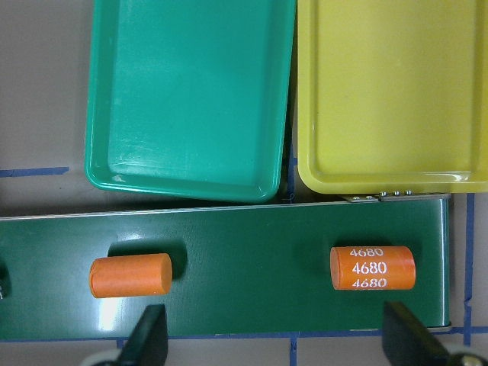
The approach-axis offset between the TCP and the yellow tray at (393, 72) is 32 cm.
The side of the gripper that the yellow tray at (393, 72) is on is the right.
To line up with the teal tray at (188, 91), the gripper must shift left.
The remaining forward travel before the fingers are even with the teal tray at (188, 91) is 33 cm.
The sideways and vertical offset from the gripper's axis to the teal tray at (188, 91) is 9 cm left and 14 cm up.
